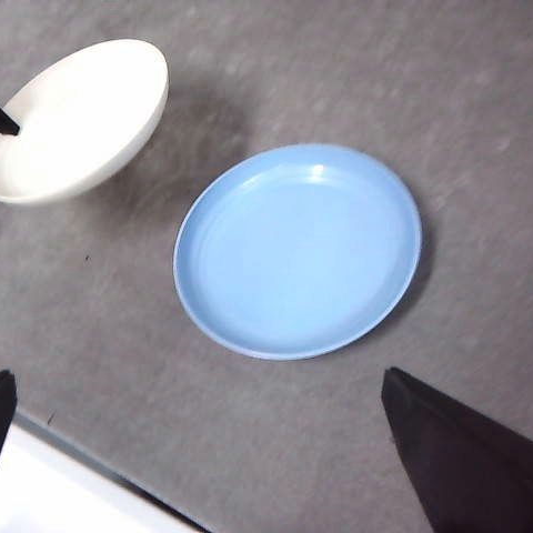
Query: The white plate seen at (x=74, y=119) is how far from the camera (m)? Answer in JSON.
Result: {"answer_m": 0.479}
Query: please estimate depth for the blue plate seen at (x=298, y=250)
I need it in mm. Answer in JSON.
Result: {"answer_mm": 423}
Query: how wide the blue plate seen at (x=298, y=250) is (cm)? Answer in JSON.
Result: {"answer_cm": 19.8}
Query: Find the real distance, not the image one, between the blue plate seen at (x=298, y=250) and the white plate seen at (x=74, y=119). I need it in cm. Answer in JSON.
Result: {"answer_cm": 24.5}
